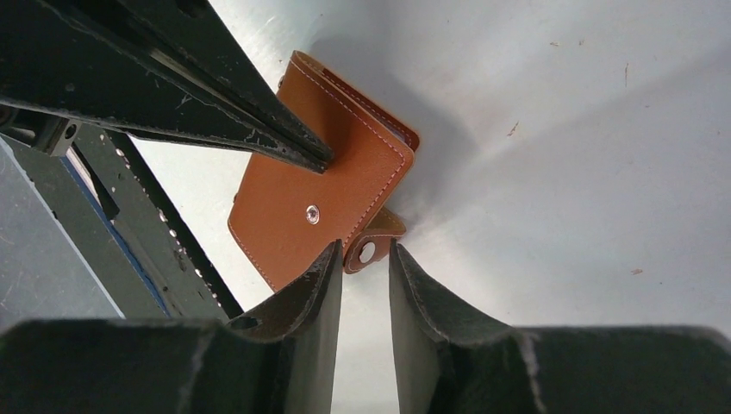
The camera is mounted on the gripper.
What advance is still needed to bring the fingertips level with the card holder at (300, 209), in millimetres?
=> 28 millimetres
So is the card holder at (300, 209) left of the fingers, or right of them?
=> left
